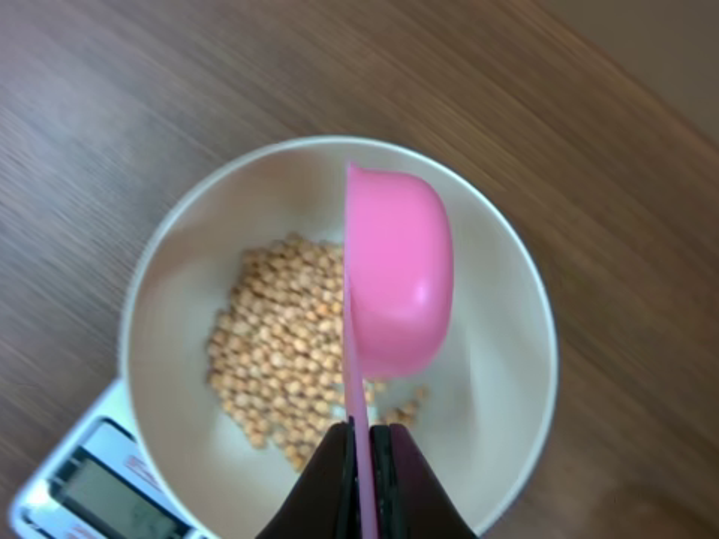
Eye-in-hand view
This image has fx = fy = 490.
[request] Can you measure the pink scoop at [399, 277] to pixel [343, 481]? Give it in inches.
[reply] 2.9
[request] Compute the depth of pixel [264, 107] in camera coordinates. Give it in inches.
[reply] 12.5
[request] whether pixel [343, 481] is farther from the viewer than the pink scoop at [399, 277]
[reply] No.
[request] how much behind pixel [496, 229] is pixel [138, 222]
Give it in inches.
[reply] 2.8
